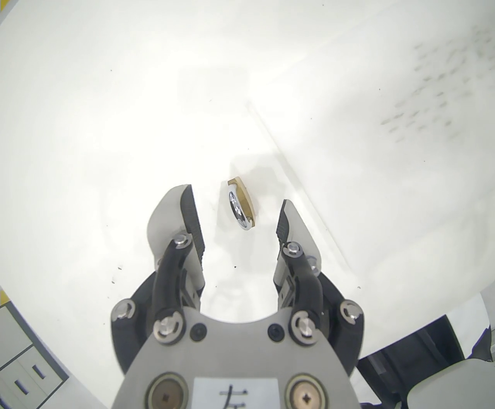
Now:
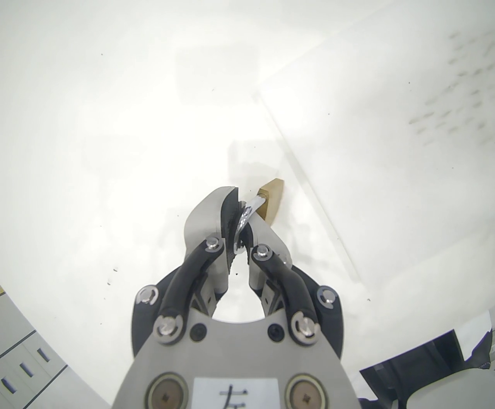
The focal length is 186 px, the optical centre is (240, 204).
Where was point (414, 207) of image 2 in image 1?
[393, 197]
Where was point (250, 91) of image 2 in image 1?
[243, 100]
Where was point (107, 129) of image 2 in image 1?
[115, 136]
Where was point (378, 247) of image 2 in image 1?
[363, 236]
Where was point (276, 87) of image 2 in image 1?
[265, 97]
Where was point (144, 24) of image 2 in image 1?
[150, 44]
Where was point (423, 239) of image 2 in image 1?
[404, 227]
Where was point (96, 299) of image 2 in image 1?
[100, 298]
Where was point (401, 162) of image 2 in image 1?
[378, 158]
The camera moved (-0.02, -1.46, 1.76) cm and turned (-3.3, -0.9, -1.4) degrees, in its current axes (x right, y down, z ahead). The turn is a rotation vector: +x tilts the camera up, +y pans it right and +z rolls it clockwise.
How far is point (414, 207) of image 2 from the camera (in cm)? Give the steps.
In image 1: (393, 197)
Lens distortion: too large to triangulate
Estimated depth ≈ 15.1 cm
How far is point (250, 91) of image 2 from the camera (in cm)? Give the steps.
In image 1: (243, 100)
Lens distortion: small
With the camera's turn undone = (243, 100) rotated by (3.3, 0.9, 1.4) degrees = (249, 86)
Disparity in y = 86 - 91 = -5 px, too small to triangulate
Estimated depth ≈ 14.8 cm
